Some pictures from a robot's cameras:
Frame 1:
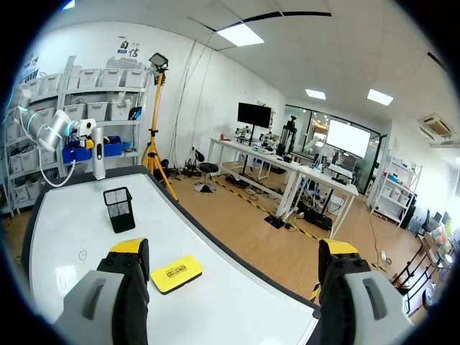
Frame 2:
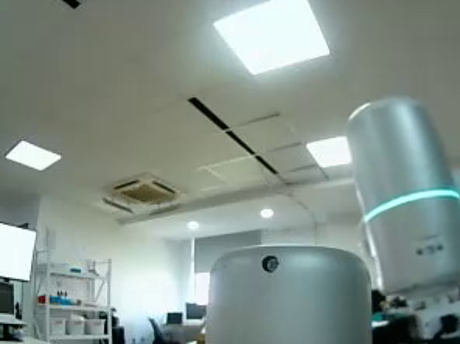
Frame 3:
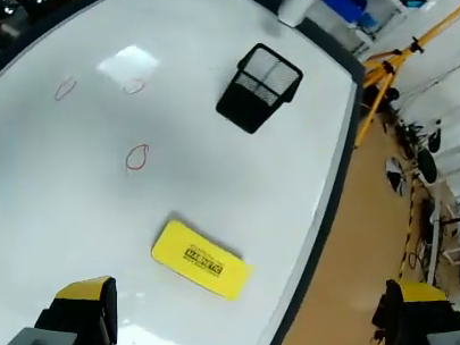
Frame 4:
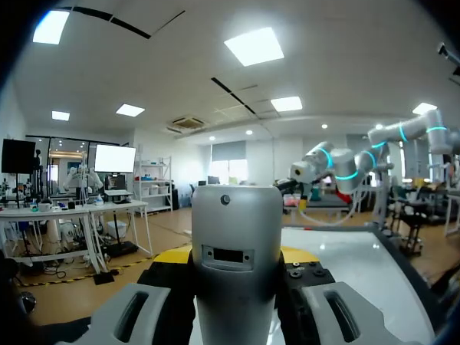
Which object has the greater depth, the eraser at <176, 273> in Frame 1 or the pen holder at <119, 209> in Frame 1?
The pen holder.

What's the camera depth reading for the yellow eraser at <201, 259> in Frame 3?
0.25 m.

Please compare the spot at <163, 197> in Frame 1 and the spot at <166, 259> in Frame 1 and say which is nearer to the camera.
The spot at <166, 259> in Frame 1.

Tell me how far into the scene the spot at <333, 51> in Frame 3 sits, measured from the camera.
0.57 m.

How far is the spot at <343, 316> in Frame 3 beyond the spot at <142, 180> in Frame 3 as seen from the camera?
0.87 m.

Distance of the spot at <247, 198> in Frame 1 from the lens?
2.34 m.

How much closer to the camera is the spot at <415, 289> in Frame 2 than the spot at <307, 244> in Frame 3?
0.10 m.

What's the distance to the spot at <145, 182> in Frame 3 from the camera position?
0.28 m.

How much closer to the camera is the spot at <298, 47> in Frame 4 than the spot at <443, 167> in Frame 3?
0.65 m.

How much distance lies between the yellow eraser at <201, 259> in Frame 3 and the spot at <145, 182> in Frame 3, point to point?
0.11 m.

